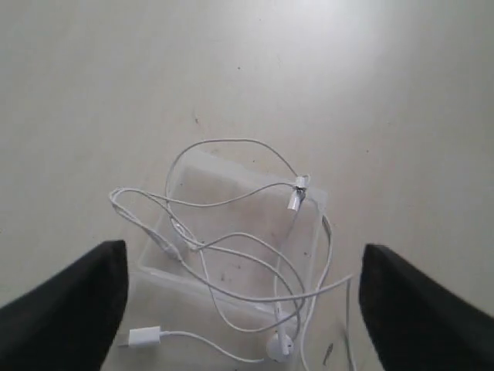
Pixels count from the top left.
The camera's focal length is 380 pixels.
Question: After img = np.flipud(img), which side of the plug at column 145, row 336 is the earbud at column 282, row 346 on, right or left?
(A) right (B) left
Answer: A

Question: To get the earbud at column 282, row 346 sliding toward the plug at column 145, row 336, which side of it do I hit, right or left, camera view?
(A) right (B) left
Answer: A

